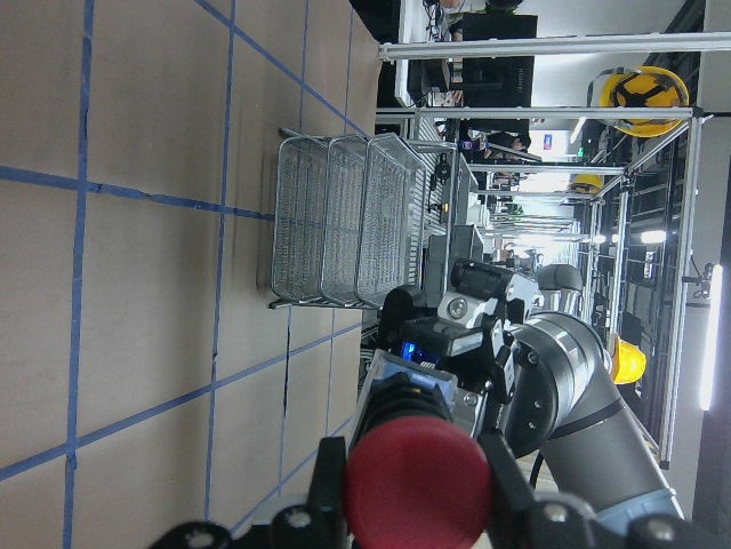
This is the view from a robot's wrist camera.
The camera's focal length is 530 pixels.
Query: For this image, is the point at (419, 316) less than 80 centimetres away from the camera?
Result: yes
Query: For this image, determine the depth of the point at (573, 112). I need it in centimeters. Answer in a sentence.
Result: The photo places the point at (573, 112) at a depth of 170.9 centimetres.
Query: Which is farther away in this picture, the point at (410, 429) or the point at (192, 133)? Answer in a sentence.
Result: Out of the point at (410, 429) and the point at (192, 133), the one further from the camera is the point at (192, 133).
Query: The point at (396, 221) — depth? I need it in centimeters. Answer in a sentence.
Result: The distance between the lens and the point at (396, 221) is 101.9 centimetres.
